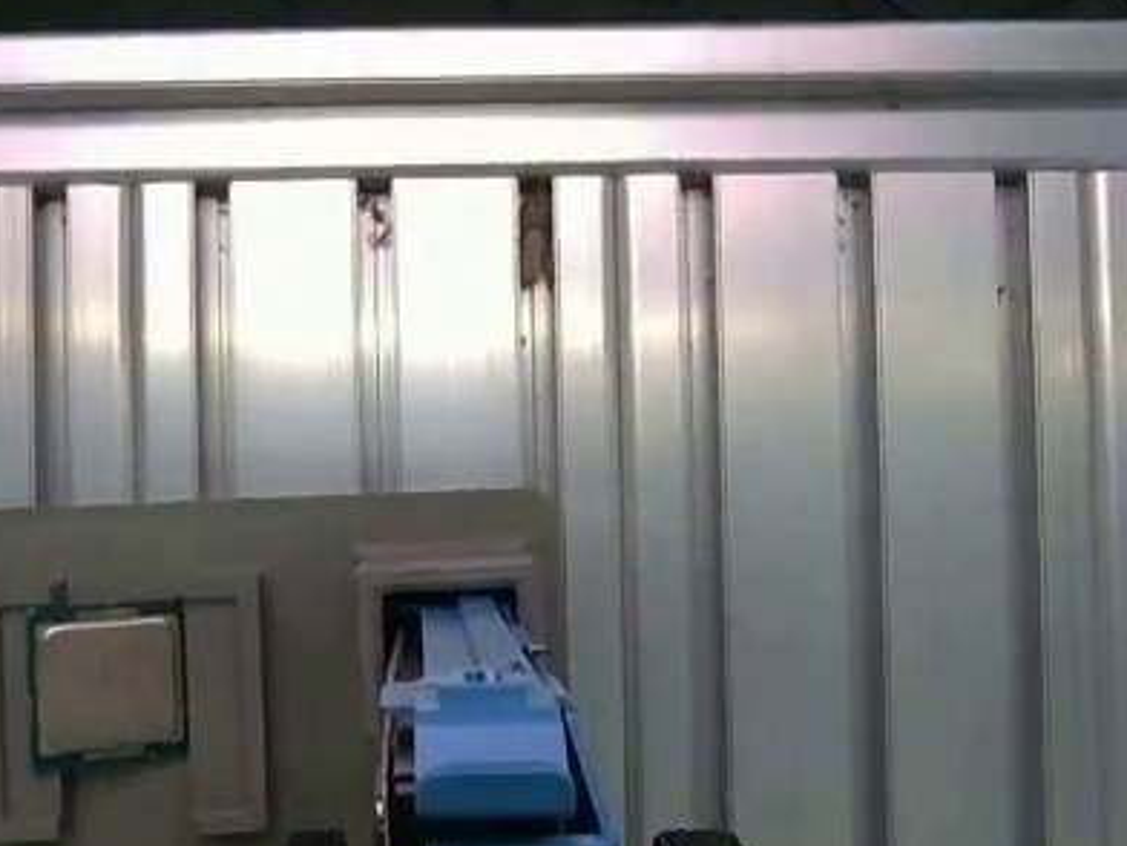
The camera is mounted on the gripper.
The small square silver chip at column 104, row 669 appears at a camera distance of 26.0 centimetres.
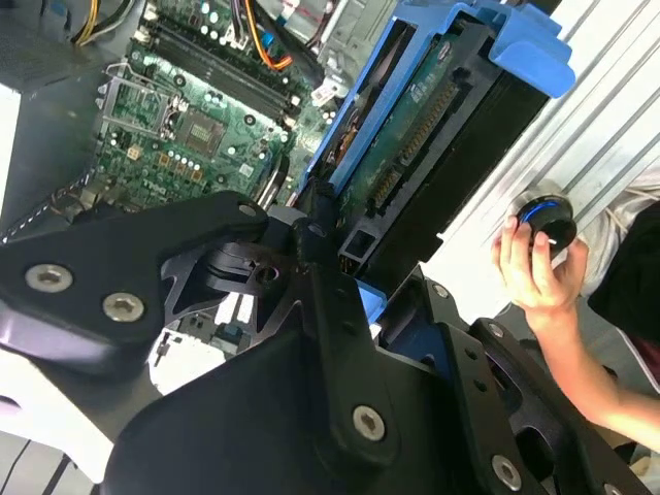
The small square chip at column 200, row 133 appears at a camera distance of 41.8 centimetres.
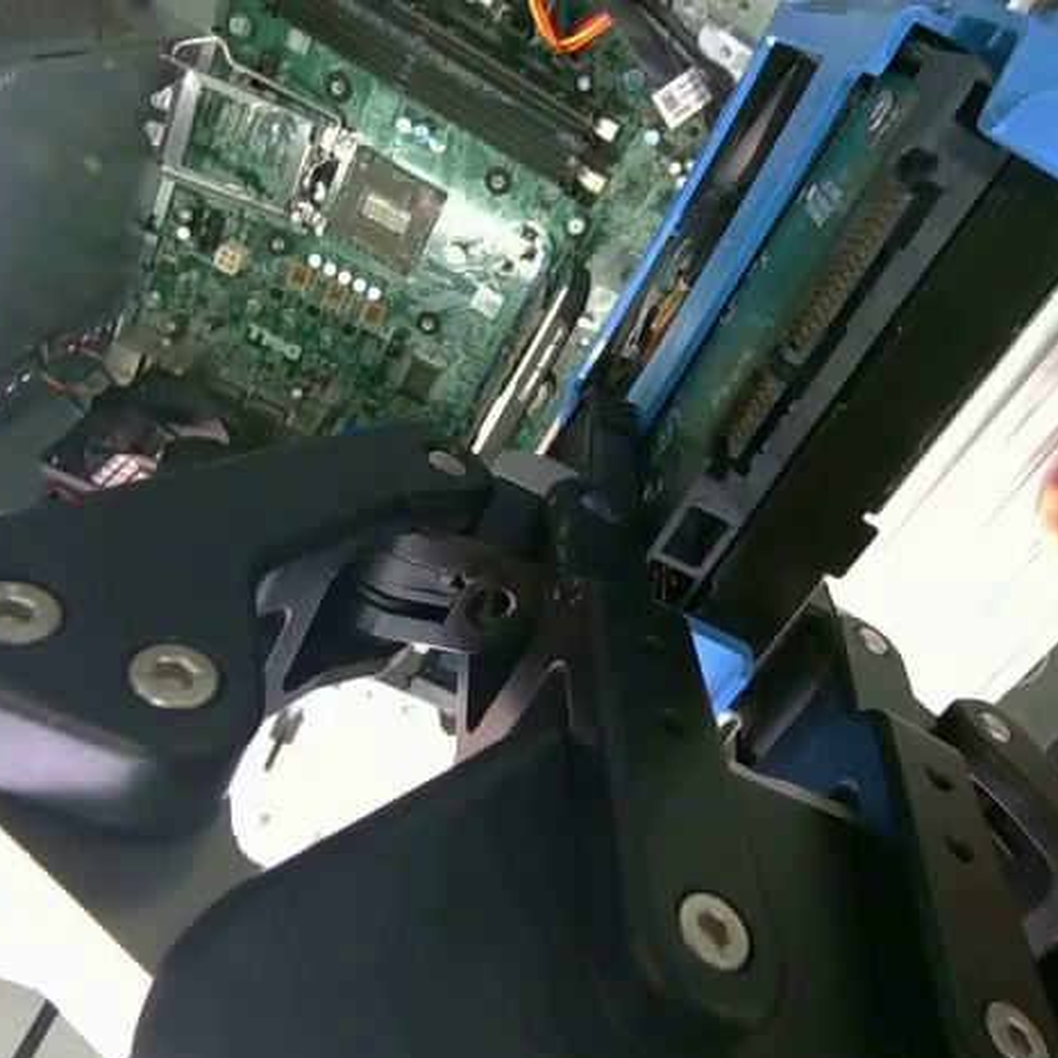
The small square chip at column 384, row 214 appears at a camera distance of 39.9 centimetres.
